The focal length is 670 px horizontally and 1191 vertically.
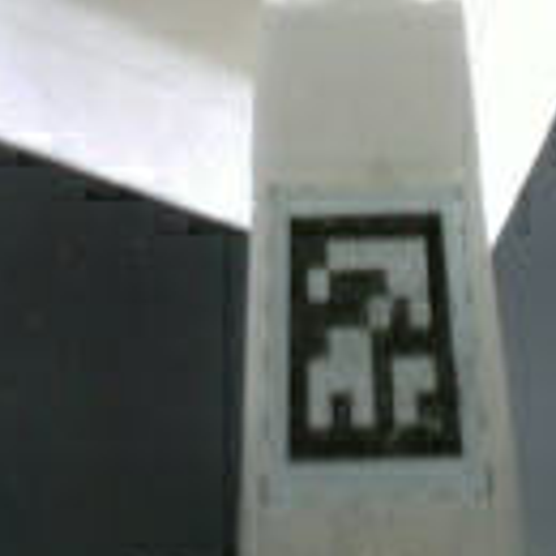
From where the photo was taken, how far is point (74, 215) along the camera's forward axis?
0.676 feet

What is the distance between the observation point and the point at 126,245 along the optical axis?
0.690ft

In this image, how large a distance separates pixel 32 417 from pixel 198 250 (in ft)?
0.292

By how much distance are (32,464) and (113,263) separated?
86 mm

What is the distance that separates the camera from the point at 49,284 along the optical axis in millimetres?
222

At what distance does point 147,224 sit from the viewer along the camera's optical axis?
0.205 metres

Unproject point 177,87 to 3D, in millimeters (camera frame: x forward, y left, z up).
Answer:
(143, 21, 22)

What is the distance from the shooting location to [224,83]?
5.52 inches

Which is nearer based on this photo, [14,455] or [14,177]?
[14,177]

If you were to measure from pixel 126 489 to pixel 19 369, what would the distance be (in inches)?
2.15

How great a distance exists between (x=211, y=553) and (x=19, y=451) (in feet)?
0.273

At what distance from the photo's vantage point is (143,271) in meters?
0.216

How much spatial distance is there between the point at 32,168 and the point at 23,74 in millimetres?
56

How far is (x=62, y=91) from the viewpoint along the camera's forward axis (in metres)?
0.145

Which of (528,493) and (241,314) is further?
(528,493)

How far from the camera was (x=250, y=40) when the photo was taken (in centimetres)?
14.3

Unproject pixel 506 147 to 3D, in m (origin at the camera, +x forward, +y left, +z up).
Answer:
(0.141, -0.049, 0.016)

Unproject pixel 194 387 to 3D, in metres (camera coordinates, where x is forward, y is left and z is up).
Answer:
(0.243, 0.029, -0.022)

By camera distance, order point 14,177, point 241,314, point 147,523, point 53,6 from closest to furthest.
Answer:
point 53,6
point 14,177
point 241,314
point 147,523

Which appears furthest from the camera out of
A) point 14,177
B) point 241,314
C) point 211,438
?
point 211,438

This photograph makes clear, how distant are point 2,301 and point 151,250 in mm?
53

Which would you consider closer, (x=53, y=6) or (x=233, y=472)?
(x=53, y=6)

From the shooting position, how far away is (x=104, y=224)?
8.12 inches
